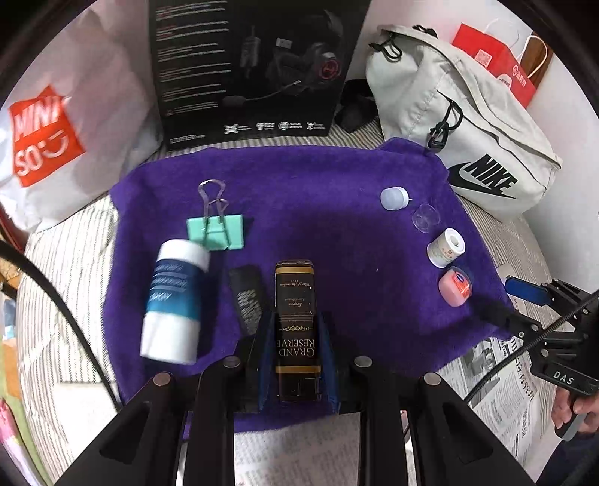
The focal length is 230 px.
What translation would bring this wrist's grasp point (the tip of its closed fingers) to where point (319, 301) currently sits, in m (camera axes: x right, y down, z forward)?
(0.018, -0.004, 0.035)

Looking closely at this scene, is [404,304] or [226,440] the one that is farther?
[404,304]

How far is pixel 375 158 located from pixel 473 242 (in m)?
0.141

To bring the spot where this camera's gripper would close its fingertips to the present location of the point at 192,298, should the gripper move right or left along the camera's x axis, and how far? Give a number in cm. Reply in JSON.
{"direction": "left", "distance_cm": 6.1}

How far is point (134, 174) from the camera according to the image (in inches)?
6.05

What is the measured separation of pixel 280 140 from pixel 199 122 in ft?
0.331

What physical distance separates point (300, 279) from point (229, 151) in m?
0.133

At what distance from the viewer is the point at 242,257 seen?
0.562ft

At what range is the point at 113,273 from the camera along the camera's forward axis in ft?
0.390

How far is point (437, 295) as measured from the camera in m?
0.184

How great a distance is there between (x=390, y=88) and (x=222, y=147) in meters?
0.228

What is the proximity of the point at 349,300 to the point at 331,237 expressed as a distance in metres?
0.056

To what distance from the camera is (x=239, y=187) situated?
7.69 inches

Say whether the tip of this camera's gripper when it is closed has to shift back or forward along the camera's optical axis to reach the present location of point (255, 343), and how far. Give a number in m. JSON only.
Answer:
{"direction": "back", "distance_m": 0.040}

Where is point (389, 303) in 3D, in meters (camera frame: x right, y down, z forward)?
(0.076, 0.035, 0.173)

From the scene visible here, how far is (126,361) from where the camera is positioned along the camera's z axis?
0.097 meters

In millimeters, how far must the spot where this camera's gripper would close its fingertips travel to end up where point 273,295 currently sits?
35

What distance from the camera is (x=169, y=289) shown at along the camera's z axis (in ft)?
0.387

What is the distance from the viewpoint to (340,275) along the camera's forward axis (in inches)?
6.98

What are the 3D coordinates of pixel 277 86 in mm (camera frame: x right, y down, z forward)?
(-19, -183, 191)

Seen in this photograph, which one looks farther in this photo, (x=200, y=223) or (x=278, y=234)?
(x=278, y=234)

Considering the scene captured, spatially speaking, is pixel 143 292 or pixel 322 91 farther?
pixel 322 91

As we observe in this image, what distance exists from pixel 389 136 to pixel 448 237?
177 millimetres

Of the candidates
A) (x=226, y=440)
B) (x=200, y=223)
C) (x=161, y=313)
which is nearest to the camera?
(x=226, y=440)

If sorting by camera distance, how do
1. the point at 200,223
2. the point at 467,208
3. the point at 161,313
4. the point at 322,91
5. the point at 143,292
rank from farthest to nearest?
the point at 467,208 → the point at 322,91 → the point at 200,223 → the point at 143,292 → the point at 161,313

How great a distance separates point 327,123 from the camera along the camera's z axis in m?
0.254

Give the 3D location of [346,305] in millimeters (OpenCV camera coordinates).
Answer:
(38, 34, 167)
